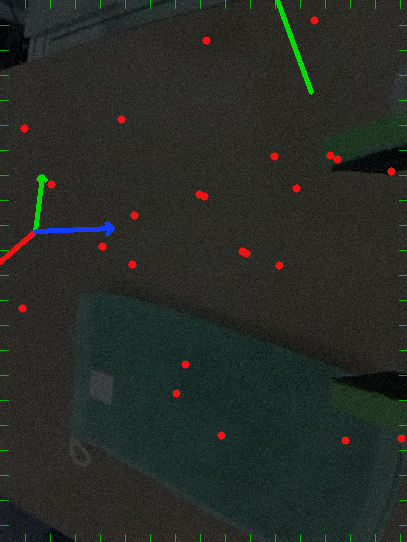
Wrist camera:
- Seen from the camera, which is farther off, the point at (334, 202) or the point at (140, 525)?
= point at (140, 525)
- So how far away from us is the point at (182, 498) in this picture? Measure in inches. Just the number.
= 21.3
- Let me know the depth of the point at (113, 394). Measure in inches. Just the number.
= 23.4
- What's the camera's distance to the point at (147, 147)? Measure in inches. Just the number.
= 22.6
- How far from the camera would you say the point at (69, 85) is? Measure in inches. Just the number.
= 25.8
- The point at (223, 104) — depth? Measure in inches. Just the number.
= 20.3
